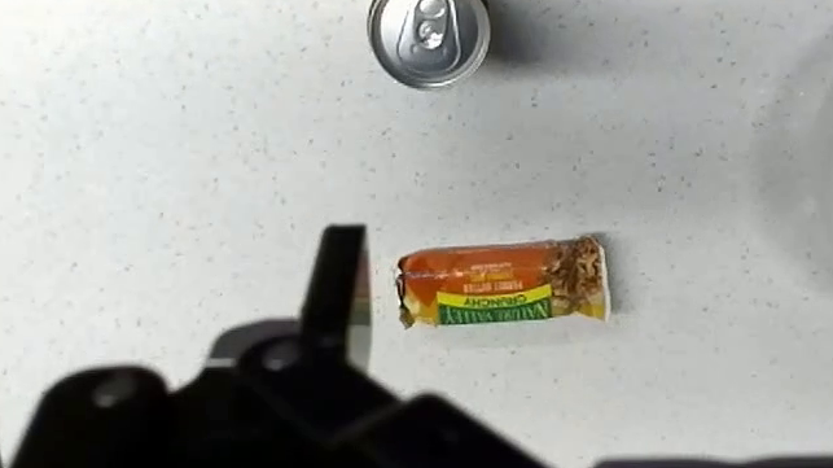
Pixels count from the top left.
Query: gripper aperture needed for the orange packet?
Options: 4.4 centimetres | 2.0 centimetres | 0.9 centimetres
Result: 4.4 centimetres
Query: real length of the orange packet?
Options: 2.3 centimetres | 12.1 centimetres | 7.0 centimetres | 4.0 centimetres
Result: 12.1 centimetres
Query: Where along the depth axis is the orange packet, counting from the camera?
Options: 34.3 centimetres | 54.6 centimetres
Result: 54.6 centimetres
